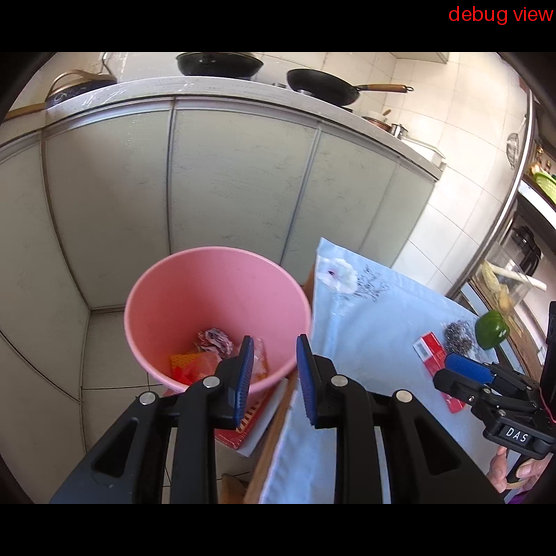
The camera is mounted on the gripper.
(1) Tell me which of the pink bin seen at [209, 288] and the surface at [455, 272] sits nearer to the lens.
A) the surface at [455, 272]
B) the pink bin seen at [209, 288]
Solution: B
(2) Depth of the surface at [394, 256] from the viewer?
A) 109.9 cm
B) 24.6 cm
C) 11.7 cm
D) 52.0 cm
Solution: A
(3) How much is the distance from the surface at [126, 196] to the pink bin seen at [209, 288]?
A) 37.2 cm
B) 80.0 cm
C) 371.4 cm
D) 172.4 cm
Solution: A
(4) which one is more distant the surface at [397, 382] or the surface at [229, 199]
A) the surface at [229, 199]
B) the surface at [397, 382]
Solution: A
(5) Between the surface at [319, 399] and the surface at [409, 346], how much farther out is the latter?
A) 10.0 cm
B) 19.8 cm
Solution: B
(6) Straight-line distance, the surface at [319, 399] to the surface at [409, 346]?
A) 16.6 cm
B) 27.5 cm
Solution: B
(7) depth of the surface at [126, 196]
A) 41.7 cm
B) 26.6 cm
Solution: A
